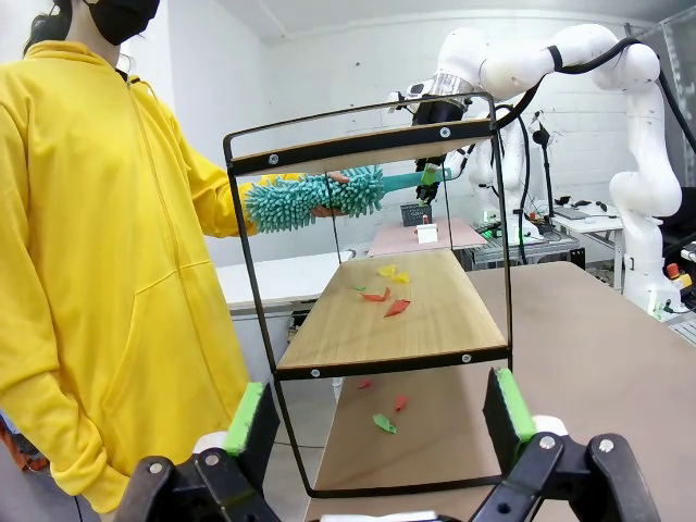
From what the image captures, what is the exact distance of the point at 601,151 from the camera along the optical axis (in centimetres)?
337.2

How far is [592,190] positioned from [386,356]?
408.5 cm

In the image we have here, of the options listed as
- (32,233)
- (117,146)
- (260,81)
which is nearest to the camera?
(32,233)

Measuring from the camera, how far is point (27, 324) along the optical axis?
12.79 inches

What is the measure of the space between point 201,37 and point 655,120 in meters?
2.415

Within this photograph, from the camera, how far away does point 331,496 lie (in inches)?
14.35

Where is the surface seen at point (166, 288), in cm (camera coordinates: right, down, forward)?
(-24.7, 3.0, 49.8)

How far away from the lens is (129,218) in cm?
44.8

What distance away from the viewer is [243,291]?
4.257 ft

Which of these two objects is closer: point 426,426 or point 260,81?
point 426,426

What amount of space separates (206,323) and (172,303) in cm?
8.0

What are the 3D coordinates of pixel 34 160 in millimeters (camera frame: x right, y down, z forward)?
(-344, -117, 322)

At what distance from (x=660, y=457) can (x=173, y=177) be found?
74.6 cm

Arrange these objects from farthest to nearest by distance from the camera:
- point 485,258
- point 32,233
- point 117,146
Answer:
1. point 485,258
2. point 117,146
3. point 32,233

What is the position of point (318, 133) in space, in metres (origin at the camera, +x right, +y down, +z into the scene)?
(-0.279, -1.239, 3.508)

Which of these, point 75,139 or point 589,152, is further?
point 589,152

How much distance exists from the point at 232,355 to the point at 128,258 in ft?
0.830

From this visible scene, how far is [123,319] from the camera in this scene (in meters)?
0.436

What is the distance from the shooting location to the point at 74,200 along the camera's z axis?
0.376m

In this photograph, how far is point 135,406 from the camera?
0.438m

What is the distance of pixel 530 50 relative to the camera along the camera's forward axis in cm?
59.3

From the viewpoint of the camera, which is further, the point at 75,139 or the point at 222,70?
the point at 222,70

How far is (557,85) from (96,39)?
13.309 ft
